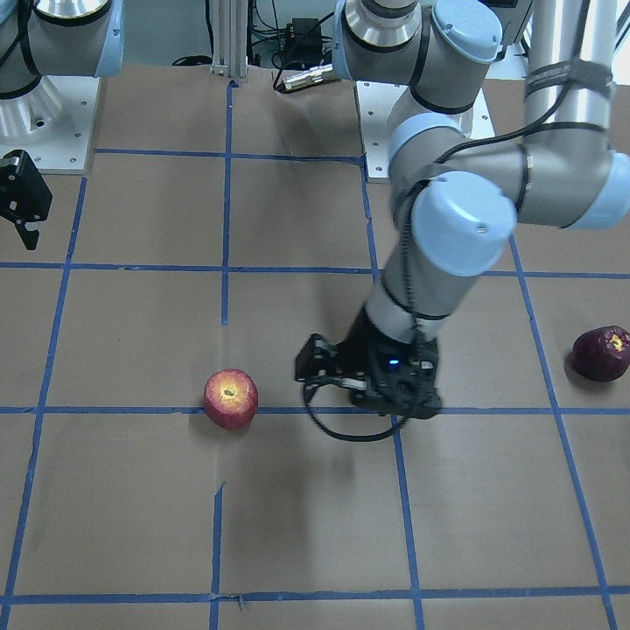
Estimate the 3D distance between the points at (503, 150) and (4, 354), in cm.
70.8
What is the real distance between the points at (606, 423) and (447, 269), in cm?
54.5
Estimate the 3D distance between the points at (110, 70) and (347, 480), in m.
0.716
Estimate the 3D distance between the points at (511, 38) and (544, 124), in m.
0.491
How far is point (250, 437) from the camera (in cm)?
83.3
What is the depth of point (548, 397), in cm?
88.4
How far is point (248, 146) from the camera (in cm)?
110.6
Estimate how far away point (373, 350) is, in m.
0.585
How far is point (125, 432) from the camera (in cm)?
83.1
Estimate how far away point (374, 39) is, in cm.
91.7
